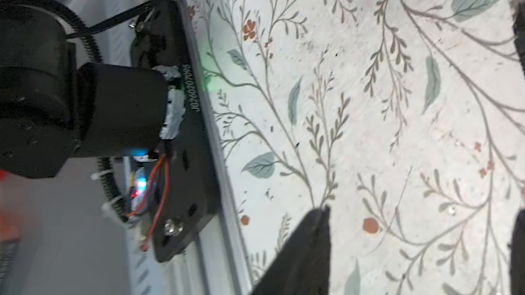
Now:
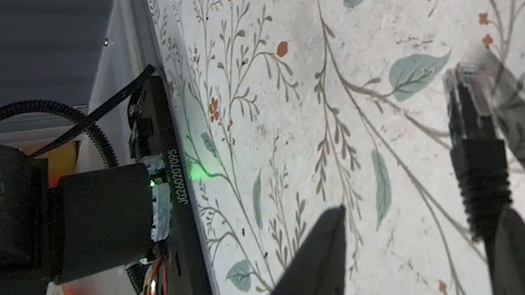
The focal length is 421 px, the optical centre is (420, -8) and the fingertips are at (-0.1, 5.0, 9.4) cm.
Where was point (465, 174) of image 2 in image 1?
out of view
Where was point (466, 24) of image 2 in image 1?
out of view
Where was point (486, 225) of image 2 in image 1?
out of view
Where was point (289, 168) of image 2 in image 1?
[336, 74]
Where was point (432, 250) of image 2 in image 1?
[472, 122]
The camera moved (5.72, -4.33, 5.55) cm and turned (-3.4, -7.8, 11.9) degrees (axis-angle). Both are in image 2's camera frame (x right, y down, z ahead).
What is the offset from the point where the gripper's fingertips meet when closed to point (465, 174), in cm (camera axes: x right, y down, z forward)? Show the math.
Match in image 1: out of view, so can't triangulate
Estimated depth: about 10.8 cm
Right of the camera: about 1.2 cm
Down from the camera: about 4.4 cm
Offset = (right, down, depth) - fingertips = (1.2, 4.4, 10.8) - (-0.1, 5.0, 9.4) = (1.3, -0.6, 1.4) cm
Between the fingers? no
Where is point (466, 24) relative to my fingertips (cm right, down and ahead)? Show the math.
Match in image 1: out of view, so can't triangulate
Estimated depth: about 13.7 cm
Right of the camera = (x - centre x) * depth / focal length = (466 - 420) * 13.7 / 421 = 1.5 cm
Down from the camera = (y - centre y) * depth / focal length = (24 - (-8)) * 13.7 / 421 = 1.0 cm
Offset = (right, down, depth) - fingertips = (1.5, 1.0, 13.7) - (-0.1, 5.0, 9.4) = (1.6, -4.0, 4.3) cm
Between the fingers? no
